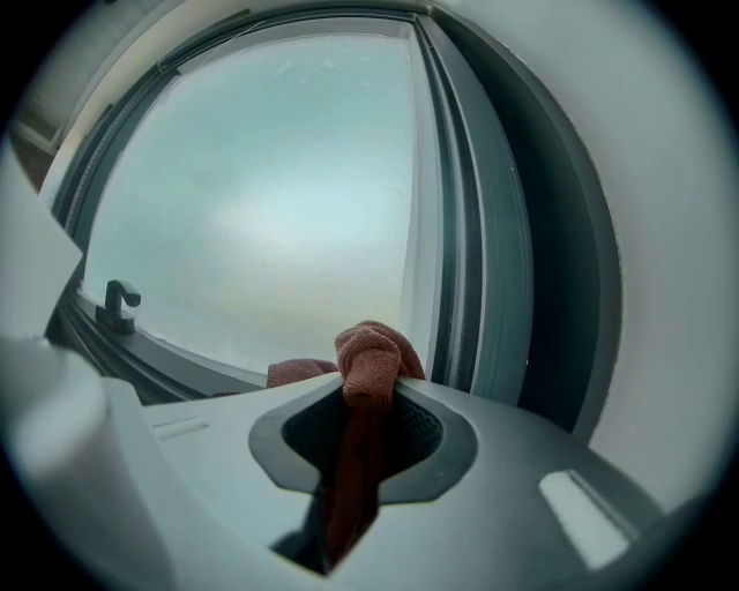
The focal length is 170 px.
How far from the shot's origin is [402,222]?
155 millimetres

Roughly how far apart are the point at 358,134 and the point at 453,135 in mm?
118

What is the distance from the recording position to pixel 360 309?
0.15 m

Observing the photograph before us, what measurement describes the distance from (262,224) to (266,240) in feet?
0.06

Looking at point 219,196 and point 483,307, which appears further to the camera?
point 219,196

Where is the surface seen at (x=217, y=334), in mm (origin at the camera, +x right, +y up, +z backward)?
(-147, -42, -134)

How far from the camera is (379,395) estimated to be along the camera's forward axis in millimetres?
77

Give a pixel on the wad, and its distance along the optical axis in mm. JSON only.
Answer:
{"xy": [366, 357], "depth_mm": 88}

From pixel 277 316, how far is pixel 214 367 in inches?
3.09

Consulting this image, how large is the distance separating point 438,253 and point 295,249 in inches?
4.66

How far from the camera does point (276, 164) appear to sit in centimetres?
14.9

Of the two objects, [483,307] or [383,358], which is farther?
[383,358]

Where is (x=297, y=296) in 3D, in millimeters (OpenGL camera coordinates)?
(-63, -5, -144)

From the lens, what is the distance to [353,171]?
0.508 feet

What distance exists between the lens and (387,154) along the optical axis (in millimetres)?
159

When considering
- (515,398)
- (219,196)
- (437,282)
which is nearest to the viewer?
(515,398)

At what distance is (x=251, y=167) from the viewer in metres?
0.15

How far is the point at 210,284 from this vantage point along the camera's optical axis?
13.7 cm
